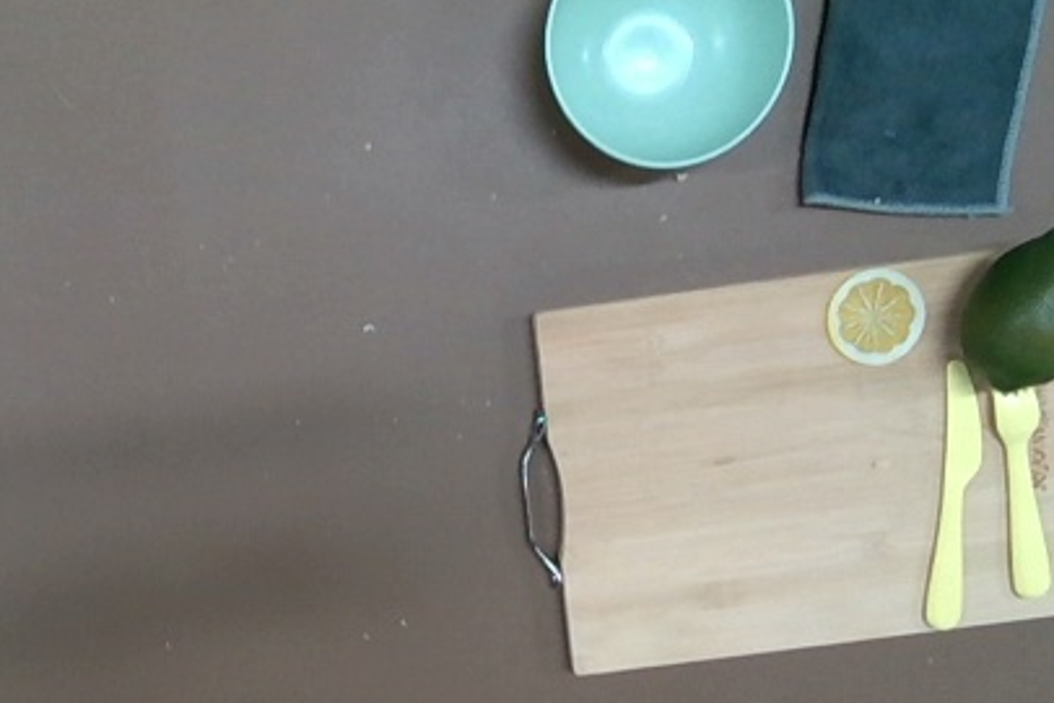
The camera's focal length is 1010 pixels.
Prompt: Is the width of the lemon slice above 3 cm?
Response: yes

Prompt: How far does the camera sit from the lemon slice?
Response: roughly 60.6 cm

